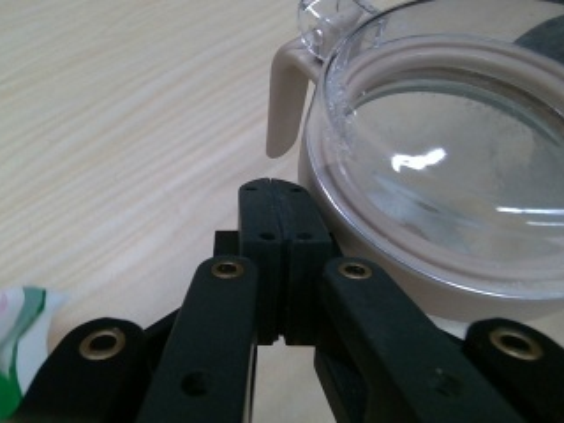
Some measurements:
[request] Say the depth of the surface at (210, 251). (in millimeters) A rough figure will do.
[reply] about 179 millimeters
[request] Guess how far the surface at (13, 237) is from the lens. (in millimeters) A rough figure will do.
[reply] about 178 millimeters
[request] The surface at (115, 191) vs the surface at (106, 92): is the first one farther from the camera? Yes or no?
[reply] no
